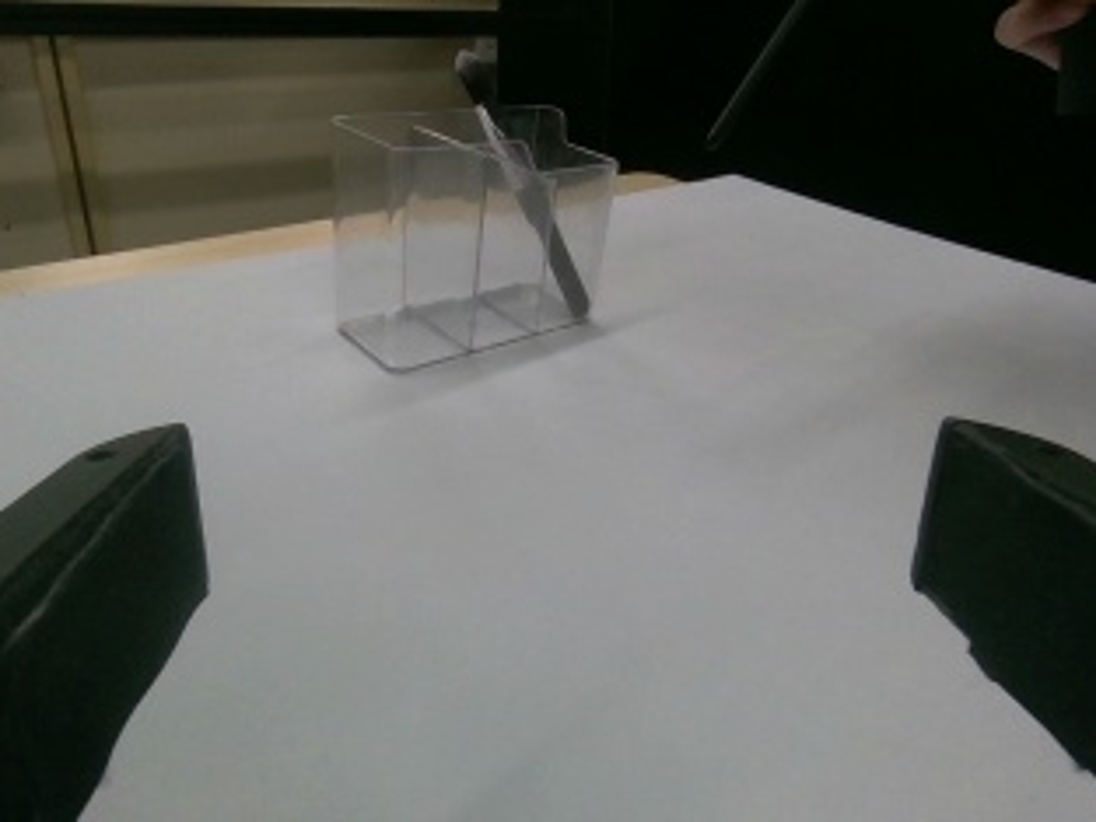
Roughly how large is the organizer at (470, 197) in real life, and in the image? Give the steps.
True size ≈ 13.1 cm
Edges: (338, 242), (604, 232)
Apparent size = √((604 - 338)² + (242 - 232)²) = 266 px
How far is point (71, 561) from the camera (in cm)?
6.6
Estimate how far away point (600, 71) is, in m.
1.41
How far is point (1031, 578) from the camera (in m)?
0.07
